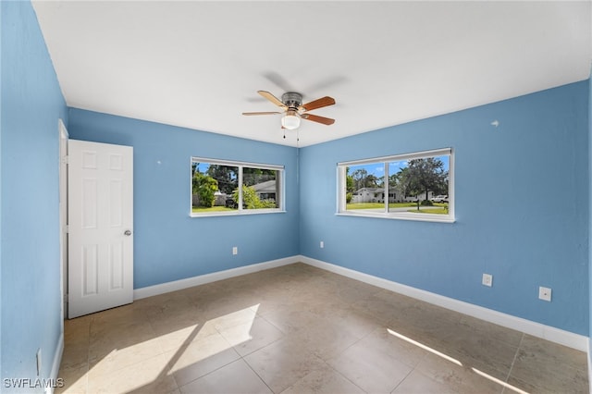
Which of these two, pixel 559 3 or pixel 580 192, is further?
pixel 580 192

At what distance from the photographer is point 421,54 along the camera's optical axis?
1812 millimetres

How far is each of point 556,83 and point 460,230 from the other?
1643mm

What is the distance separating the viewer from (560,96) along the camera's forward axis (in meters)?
2.31

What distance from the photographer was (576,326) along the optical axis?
2242mm

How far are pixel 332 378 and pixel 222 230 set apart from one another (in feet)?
9.15

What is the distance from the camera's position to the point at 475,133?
283cm

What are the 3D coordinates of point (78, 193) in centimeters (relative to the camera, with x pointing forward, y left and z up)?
(280, 246, 4)

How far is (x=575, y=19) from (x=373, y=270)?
3264mm

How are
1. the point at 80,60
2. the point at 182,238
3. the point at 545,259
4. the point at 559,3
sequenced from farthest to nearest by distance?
the point at 182,238 → the point at 545,259 → the point at 80,60 → the point at 559,3

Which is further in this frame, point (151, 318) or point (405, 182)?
point (405, 182)

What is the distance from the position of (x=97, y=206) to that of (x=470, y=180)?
4.35 m

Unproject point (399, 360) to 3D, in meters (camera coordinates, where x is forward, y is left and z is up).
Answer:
(2.08, -0.86, -1.36)

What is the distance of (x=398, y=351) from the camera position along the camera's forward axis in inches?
86.0

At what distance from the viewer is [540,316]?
2.41 metres

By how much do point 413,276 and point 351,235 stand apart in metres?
1.13

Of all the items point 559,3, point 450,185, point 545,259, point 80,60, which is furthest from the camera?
point 450,185

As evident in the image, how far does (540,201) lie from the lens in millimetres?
2414

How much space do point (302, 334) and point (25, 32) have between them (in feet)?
9.45

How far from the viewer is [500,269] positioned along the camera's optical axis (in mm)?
2648

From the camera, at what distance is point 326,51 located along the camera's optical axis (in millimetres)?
1785

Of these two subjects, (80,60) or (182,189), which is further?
(182,189)

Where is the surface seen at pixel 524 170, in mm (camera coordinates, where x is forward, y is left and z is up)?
(2506, -2297, 266)
